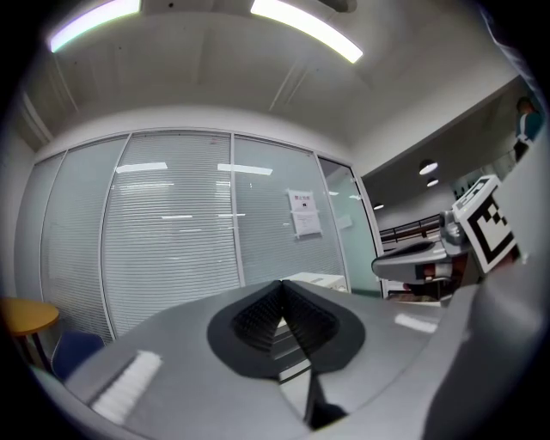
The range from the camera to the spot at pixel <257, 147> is 1.25m.
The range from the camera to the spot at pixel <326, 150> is 1.76m.
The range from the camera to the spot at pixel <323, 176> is 1.50m.
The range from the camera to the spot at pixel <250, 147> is 1.21m.
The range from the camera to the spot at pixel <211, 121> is 1.10m.
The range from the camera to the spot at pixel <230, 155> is 1.09m.
